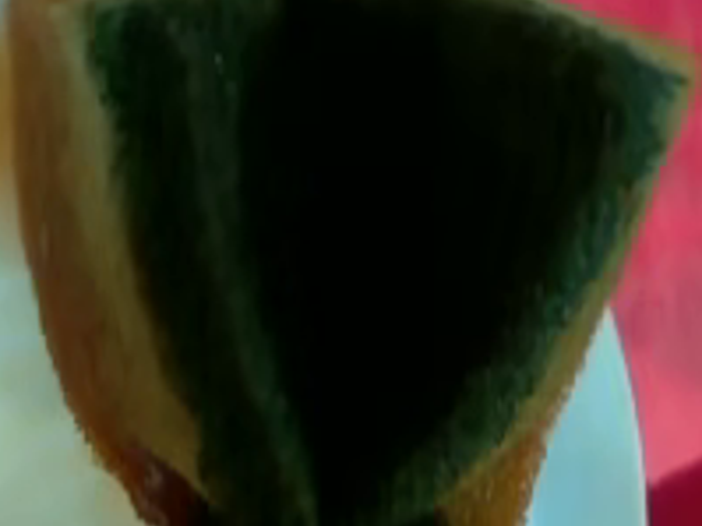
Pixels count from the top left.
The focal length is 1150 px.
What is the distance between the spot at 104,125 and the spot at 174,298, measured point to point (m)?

Roughly 0.014 m in a straight line.

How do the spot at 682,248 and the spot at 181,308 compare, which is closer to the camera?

That would be the spot at 181,308.

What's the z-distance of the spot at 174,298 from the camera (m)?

Maybe 0.082 m.

